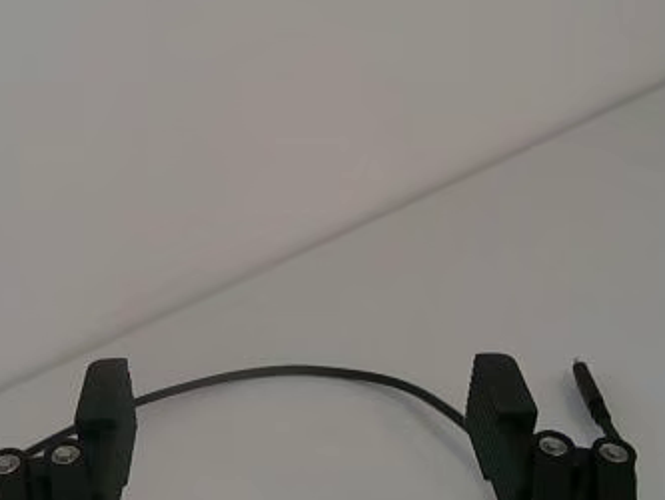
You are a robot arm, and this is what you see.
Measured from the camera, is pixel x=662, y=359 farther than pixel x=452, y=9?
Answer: no
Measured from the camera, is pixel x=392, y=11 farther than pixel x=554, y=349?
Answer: yes
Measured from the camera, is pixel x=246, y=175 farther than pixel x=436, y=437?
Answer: yes
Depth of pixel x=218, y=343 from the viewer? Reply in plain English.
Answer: I'd say 464 millimeters.
